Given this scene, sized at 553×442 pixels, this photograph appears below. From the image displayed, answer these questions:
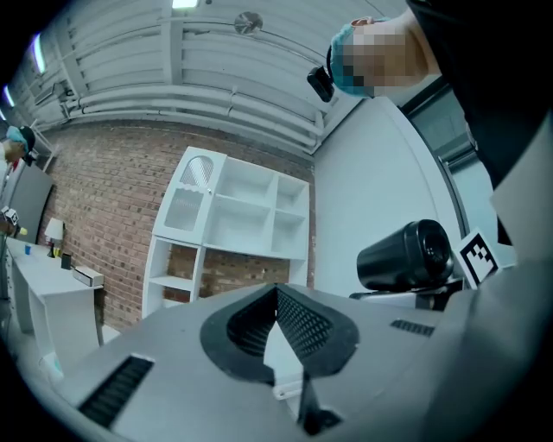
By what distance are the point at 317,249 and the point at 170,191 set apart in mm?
1347

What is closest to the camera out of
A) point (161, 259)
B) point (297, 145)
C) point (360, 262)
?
point (360, 262)

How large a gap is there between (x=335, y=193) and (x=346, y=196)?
154mm

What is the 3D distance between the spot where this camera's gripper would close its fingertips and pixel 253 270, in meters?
1.020

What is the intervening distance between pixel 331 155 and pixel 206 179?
1320mm

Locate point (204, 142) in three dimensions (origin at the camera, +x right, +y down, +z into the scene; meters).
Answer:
(-0.759, -0.830, 1.164)

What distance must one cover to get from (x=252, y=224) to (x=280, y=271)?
0.485m

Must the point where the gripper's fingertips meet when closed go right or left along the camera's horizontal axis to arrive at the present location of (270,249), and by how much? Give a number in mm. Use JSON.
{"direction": "left", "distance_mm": 46}

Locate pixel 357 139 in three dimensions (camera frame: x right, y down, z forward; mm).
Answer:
(776, -768, 1007)

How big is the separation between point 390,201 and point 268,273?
108.8 cm

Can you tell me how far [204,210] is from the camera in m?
0.713

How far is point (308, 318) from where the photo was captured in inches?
2.61

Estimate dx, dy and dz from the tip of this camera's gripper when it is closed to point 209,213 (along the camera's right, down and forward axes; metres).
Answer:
(-0.420, -0.092, 0.649)

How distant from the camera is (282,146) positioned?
1.515m

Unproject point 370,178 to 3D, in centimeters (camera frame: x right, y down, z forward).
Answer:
(74.6, -32.9, 87.3)

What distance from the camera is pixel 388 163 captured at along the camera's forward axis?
0.731m

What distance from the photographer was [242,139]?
134.9cm

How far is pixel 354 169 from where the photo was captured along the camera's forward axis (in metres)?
1.024

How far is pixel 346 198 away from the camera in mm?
1074

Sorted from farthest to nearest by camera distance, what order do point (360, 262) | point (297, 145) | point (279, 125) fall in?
point (297, 145) > point (279, 125) > point (360, 262)

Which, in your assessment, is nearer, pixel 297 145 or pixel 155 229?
pixel 155 229

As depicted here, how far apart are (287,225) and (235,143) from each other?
3.502ft

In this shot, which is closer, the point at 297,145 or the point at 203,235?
the point at 203,235

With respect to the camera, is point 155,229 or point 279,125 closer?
point 155,229

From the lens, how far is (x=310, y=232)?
1361mm

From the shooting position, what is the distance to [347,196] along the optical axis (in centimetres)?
106.8

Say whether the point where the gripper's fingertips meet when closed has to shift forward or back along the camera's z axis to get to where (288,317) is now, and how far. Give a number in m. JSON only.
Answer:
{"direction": "back", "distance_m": 0.024}
